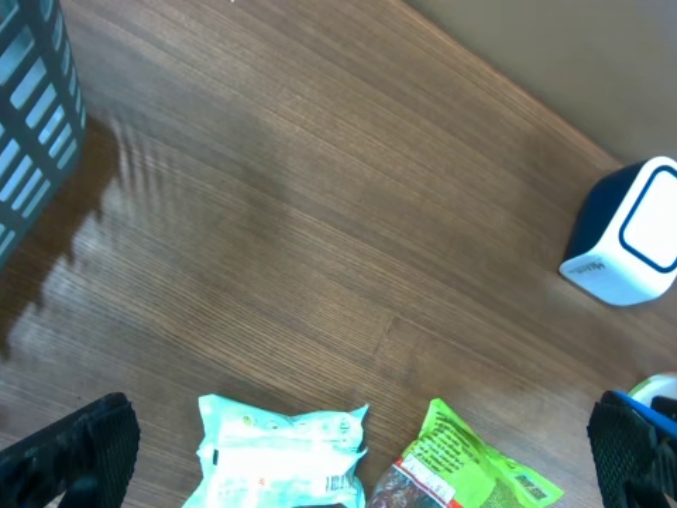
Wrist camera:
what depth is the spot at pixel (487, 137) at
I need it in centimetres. From the lens, the spot at pixel (487, 137) is about 45 centimetres away.
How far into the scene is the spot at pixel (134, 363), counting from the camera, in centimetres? The spot at pixel (134, 363) sits 33 centimetres from the camera.
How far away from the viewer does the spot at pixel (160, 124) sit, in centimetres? Seen from the camera, the spot at pixel (160, 124) lies at a depth of 37 centimetres.
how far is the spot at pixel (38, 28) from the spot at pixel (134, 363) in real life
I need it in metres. Between the spot at pixel (134, 363) and the spot at pixel (38, 28), the distance is 0.21 metres.
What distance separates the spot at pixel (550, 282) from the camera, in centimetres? From where the picture was taken, the spot at pixel (550, 282) is about 44 centimetres away.
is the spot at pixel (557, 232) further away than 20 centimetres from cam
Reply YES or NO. YES.
